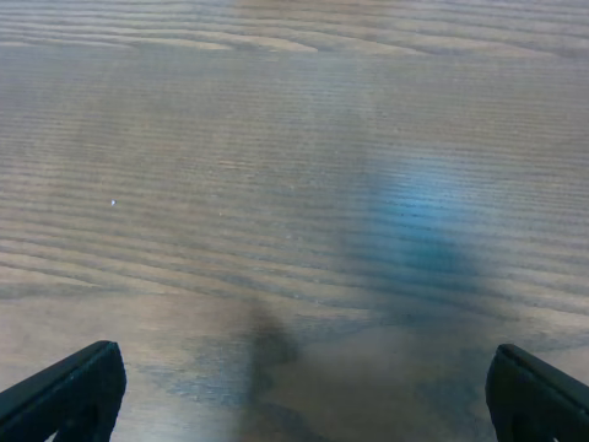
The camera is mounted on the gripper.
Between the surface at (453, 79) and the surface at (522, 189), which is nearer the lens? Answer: surface at (522, 189)
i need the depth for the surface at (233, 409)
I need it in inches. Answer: 6.7
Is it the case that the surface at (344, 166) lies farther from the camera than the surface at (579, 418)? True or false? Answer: True.
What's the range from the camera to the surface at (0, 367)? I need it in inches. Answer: 7.3
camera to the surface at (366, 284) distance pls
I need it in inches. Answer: 7.6
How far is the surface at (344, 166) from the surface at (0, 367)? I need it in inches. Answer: 7.8
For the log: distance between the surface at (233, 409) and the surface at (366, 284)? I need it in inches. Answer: 3.2
